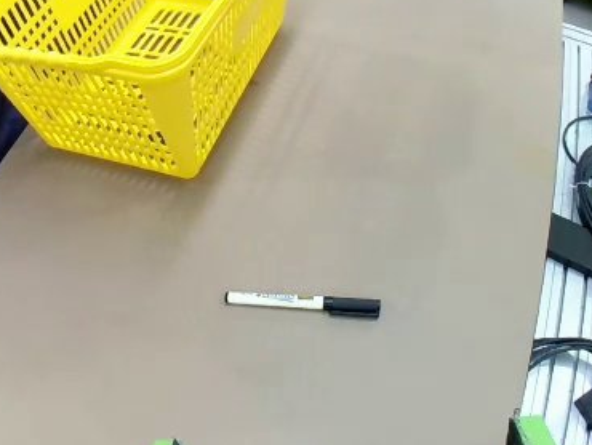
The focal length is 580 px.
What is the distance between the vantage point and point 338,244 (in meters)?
0.54

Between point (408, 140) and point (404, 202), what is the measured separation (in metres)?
0.08

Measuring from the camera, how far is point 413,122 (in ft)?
2.05

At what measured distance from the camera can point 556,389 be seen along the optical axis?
59.6cm

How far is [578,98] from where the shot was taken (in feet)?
2.78

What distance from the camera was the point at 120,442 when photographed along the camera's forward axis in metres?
0.44

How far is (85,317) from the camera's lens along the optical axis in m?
0.51

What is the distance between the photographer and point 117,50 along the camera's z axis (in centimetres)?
69.5

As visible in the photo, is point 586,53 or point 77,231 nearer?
point 77,231

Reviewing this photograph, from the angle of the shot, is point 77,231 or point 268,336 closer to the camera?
point 268,336

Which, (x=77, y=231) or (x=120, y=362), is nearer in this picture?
(x=120, y=362)

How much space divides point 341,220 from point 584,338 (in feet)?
1.14

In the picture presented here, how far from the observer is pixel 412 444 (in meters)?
0.44

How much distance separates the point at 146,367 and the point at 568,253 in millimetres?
526

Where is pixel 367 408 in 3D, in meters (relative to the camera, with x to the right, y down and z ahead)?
(0.058, 0.152, 0.455)

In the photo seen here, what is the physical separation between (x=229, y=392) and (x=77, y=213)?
0.25m

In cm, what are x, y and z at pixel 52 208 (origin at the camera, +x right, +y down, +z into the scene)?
(-25.8, -1.7, 57.6)

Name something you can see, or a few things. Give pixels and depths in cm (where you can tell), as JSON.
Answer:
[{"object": "basket", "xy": [141, 10], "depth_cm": 72.8}, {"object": "white band", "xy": [301, 301]}]
